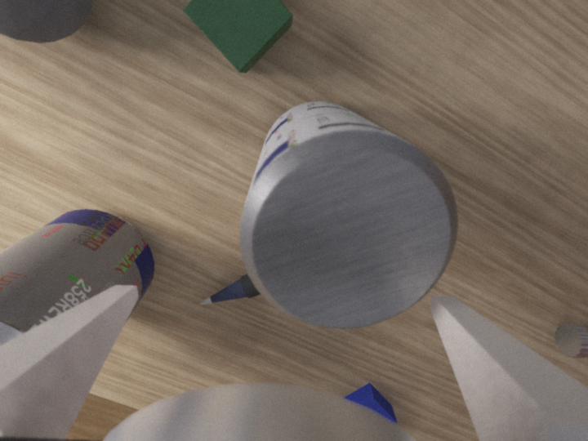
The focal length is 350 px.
- how far away is the block @ <372, 401> from the camera in this shot
1) 52 cm 2) 27 cm
- 2)
- Is the distance from the camera to the can @ <345, 220> smaller than the distance from the camera to the cube @ <241, 27>?
1) No 2) Yes
- 2)
- Estimate the real-world distance between the can @ <345, 220> and the cube @ <241, 27>.
1) 11 cm 2) 22 cm
- 1)
- Does the spot at pixel <358, 42> or the spot at pixel <225, 255> sit farther from the camera?
1) the spot at pixel <358, 42> 2) the spot at pixel <225, 255>
- 2)
- The spot at pixel <107, 391> or the spot at pixel <367, 0>, which one's closer?
1) the spot at pixel <367, 0> 2) the spot at pixel <107, 391>
- 1)
- which is nearer, the spot at pixel <21, 300> or the spot at pixel <535, 305>
1) the spot at pixel <21, 300> 2) the spot at pixel <535, 305>
- 1)
- Along the viewing direction, how far away is the spot at pixel <234, 376>?
1) 13 cm 2) 28 cm 3) 19 cm 4) 9 cm
- 2)
